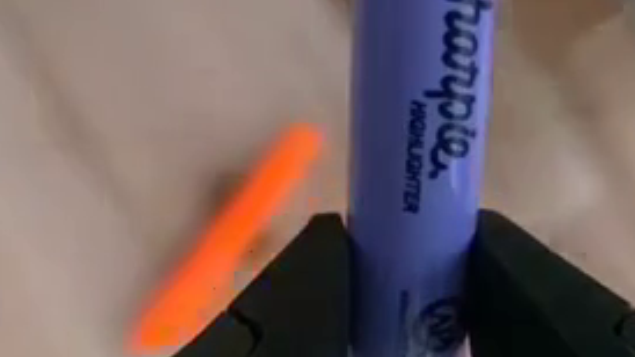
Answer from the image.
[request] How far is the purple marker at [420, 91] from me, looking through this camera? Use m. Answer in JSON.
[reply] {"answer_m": 0.085}
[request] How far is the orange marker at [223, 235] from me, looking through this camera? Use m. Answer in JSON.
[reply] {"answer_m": 0.242}
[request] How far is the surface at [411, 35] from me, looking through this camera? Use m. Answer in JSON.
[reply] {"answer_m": 0.083}
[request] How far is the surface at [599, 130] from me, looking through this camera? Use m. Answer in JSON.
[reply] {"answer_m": 0.249}
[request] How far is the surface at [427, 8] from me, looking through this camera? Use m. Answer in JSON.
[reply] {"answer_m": 0.082}
